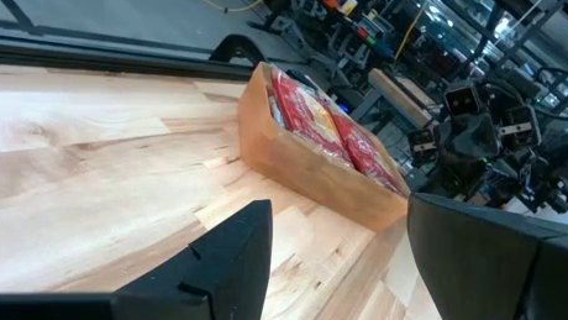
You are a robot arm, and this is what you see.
Along the camera's viewing axis, the spot at (495, 85) is 59 centimetres out.
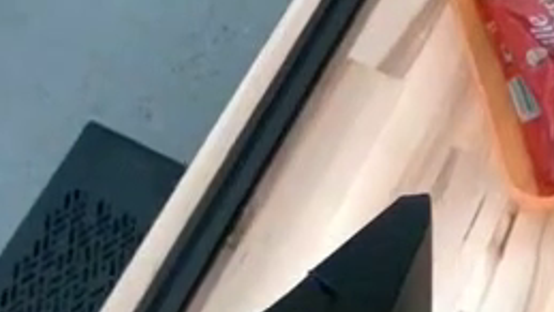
Along the camera's viewing axis, the spot at (232, 191) is 43 centimetres out.
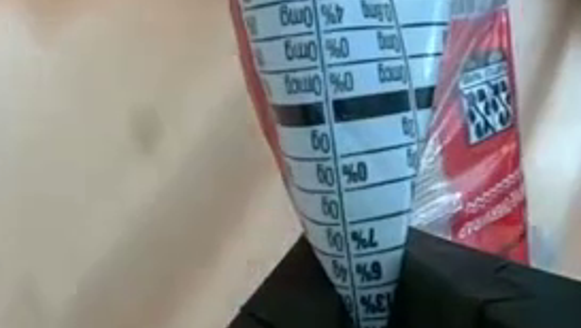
Along the camera's viewing axis, the spot at (162, 111) is 30 centimetres out.
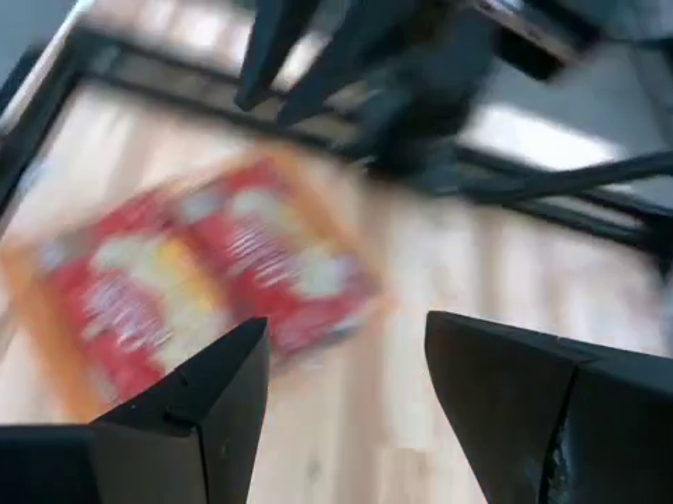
Along the camera's viewing axis, the spot at (648, 270) is 58 centimetres out.
